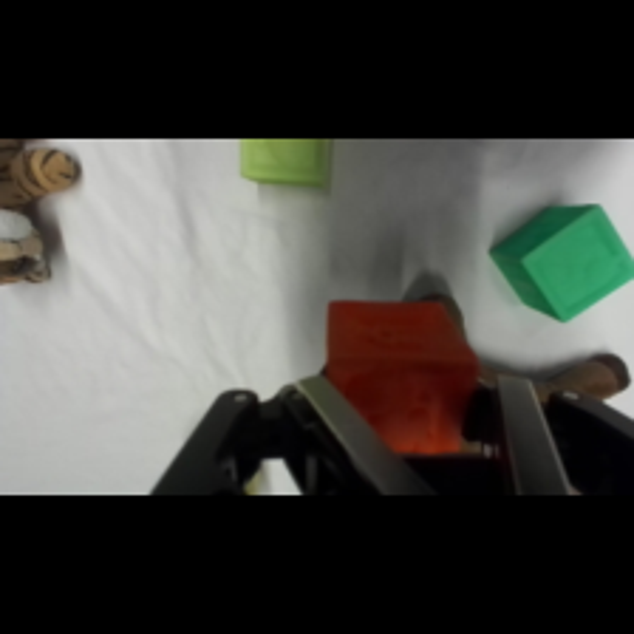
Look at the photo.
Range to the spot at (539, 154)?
24.8 cm
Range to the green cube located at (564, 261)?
21.9 cm
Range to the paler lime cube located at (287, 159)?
21.1 cm
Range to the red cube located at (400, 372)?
12.1 cm
